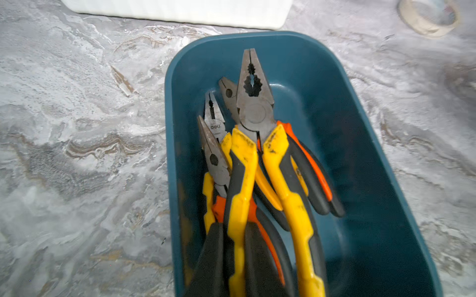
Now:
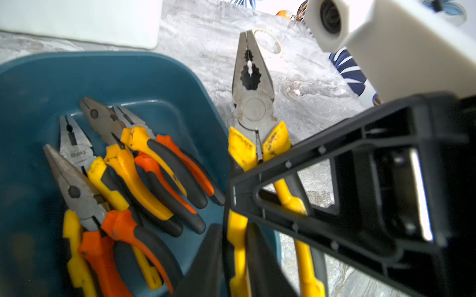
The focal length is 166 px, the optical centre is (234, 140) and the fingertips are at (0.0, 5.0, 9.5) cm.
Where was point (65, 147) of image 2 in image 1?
[207, 120]
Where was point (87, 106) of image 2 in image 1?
[224, 85]
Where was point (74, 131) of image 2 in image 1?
[213, 106]
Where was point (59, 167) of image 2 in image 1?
[206, 136]
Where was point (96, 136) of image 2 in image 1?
[228, 113]
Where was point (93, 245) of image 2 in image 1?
[222, 209]
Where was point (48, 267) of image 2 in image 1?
[193, 213]
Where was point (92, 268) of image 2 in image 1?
[219, 228]
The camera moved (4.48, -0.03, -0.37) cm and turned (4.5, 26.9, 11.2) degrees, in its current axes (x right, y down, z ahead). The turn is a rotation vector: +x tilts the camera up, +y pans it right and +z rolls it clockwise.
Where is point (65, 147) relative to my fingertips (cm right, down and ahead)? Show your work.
Match in image 1: (207, 120)
Lens distortion: small
Without the rotation = (207, 120) rotated by (-4.5, -26.9, -11.2) degrees = (111, 146)
Parallax in x = 111 − 65 = 46 px
Pixels from centre = 111 − 234 = -123 px
Depth = (focal length × move right − pixels from centre × move ahead) ÷ parallax = (166 × 4.48 − (-123) × (-0.37)) ÷ 46 = (743.68 − 45.51) ÷ 46 = 698.17 ÷ 46 = 15.2 cm
Right of the camera = (x − centre x) × depth ÷ focal length = (65 − 234) × 15.2 ÷ 166 = -15.5 cm
Down from the camera = (y − centre y) × depth ÷ focal length = (147 − 140) × 15.2 ÷ 166 = 0.6 cm
From the fingertips = (right, down, depth) − fingertips = (-15.5, 0.6, 15.2) − (0.0, 5.0, 9.5) = (-15.5, -4.4, 5.7) cm
Is that point where the fingertips would close? no
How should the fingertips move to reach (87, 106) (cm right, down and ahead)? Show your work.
Match in image 1: (224, 85)
Lens distortion: small
Without the rotation = (224, 85) rotated by (-4.5, -26.9, -11.2) degrees = (127, 103)
Parallax in x = 127 − 87 = 40 px
Pixels from centre = 127 − 234 = -107 px
Depth = (focal length × move right − pixels from centre × move ahead) ÷ parallax = (166 × 4.48 − (-107) × (-0.37)) ÷ 40 = (743.68 − 39.59) ÷ 40 = 704.09 ÷ 40 = 17.6 cm
Right of the camera ≈ -15.7 cm
Down from the camera ≈ -3.4 cm
From the fingertips = (right, down, depth) − fingertips = (-15.7, -3.4, 17.6) − (0.0, 5.0, 9.5) = (-15.7, -8.4, 8.1) cm
Is that point where the fingertips would close? no
